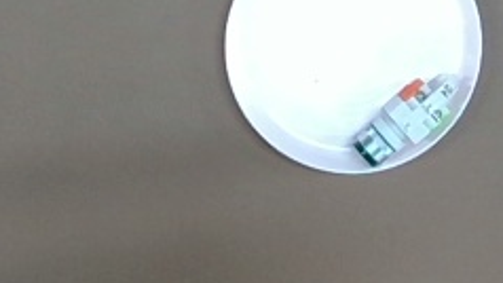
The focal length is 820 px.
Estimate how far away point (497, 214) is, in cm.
62.4
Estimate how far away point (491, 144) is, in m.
0.61
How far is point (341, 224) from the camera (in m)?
0.63
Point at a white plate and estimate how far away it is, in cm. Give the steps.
Position in the image: (356, 7)
Endpoints: (227, 45), (480, 45)
Span in pixels = 480 - 227 = 253 px
Physical span ~ 18.4 cm
Depth = focal length * physical span / span in pixels = 820 * 18.4 / 253 = 59.6 cm
